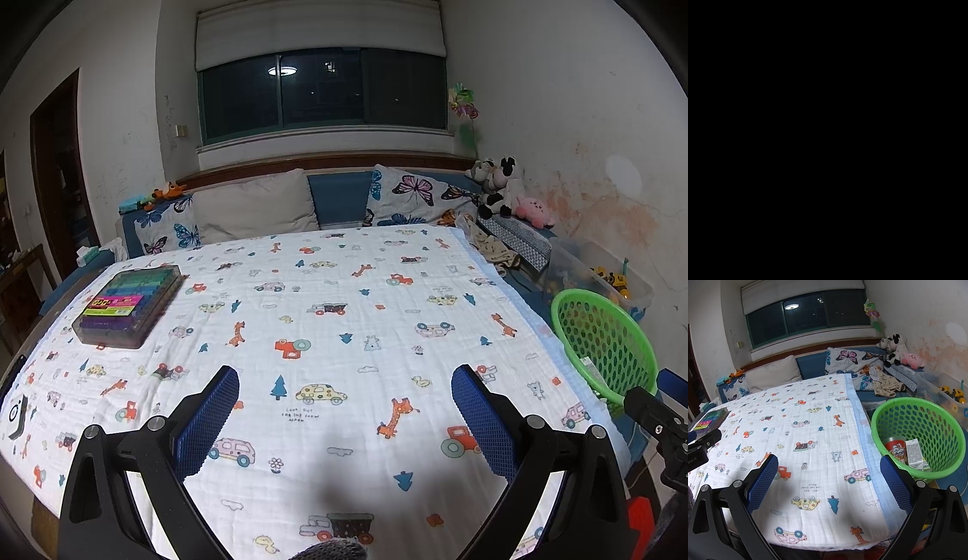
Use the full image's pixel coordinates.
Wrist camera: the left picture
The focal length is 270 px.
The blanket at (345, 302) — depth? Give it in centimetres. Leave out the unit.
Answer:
39.4
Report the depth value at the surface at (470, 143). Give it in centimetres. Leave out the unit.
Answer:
141.3
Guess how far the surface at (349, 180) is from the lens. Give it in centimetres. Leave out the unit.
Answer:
125.7
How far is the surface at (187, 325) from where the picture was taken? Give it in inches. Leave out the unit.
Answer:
14.4
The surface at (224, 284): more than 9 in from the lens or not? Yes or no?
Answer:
Yes
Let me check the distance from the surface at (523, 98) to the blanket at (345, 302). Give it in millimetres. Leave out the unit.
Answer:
1533
